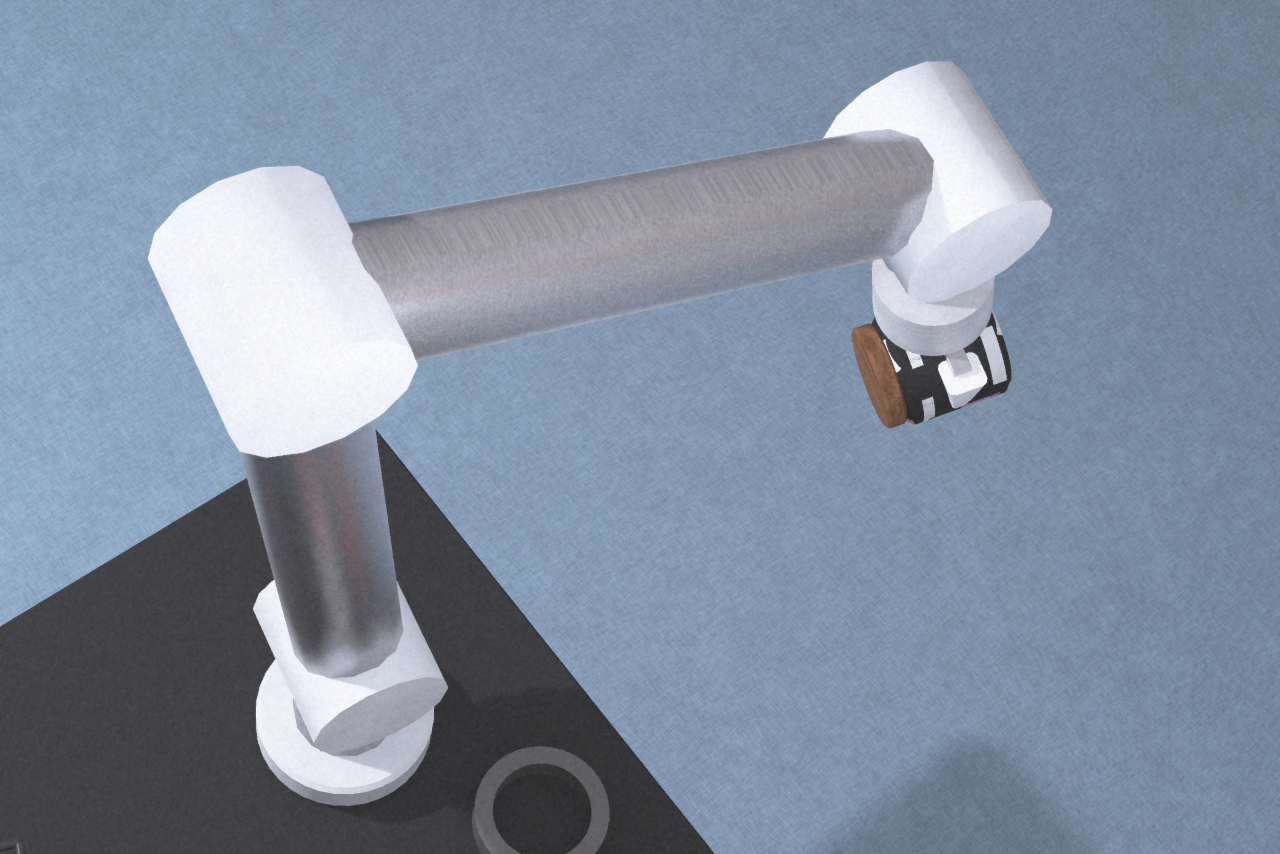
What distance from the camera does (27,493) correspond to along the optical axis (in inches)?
99.82

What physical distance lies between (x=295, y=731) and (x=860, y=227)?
0.647 meters

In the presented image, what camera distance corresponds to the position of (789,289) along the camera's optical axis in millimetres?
2799

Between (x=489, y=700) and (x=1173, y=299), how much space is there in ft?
4.457

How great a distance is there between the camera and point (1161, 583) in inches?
105.55

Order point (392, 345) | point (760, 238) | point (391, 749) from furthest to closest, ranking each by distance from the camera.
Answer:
point (391, 749) → point (760, 238) → point (392, 345)

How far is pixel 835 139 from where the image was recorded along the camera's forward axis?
4.592ft

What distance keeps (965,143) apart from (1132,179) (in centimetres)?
160.0

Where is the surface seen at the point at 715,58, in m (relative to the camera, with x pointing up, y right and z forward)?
(0.470, 0.096, 2.948)

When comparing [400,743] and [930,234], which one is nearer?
[930,234]

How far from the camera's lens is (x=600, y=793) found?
1.778m

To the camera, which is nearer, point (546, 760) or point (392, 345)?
point (392, 345)

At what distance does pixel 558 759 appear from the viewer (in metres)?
1.786

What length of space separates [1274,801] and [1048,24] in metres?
1.076

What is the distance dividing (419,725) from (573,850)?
0.497 feet

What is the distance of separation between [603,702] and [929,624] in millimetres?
388

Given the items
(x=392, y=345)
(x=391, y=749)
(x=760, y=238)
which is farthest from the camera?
(x=391, y=749)

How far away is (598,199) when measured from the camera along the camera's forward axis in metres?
1.283

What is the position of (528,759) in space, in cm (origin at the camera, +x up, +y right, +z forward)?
(-25.7, -8.6, 178.3)

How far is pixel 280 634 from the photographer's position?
5.373ft

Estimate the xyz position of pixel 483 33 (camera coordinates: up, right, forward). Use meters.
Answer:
(0.497, -0.197, 2.915)

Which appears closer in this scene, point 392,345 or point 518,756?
point 392,345

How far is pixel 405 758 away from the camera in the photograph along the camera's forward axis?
1758mm
